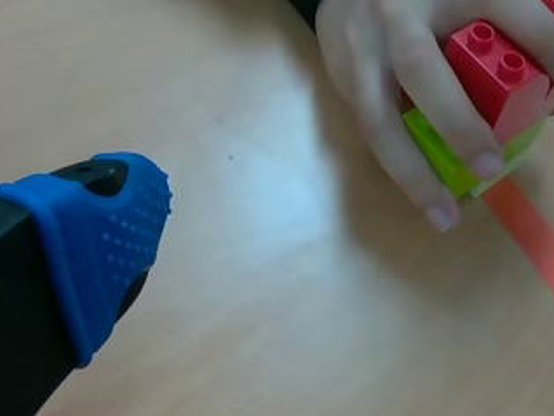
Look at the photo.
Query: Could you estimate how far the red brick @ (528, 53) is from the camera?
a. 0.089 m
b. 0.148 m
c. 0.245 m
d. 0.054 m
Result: c.
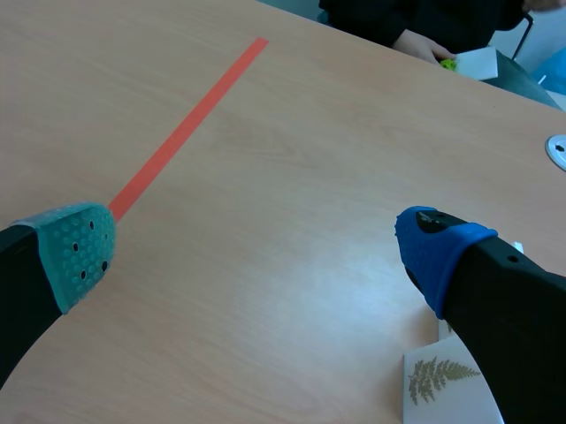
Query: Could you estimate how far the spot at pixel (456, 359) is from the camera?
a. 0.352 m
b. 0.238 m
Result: b.
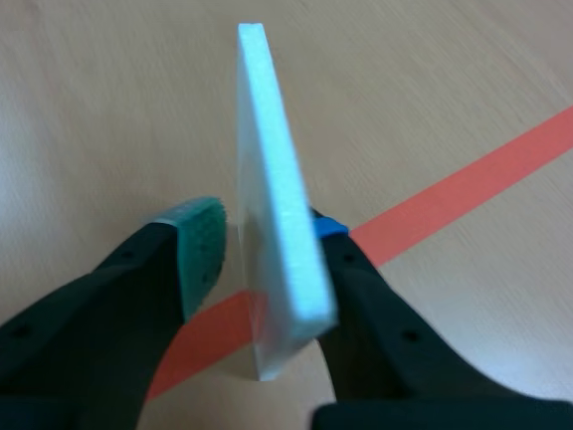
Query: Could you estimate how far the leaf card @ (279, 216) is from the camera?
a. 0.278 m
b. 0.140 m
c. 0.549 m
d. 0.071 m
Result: d.
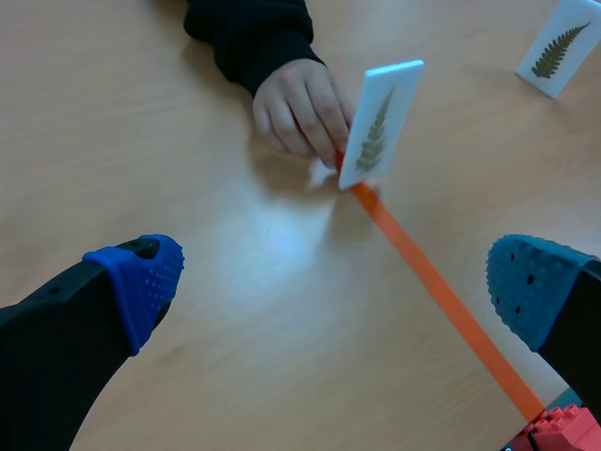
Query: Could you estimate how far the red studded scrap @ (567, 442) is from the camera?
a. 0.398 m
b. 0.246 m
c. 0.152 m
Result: b.
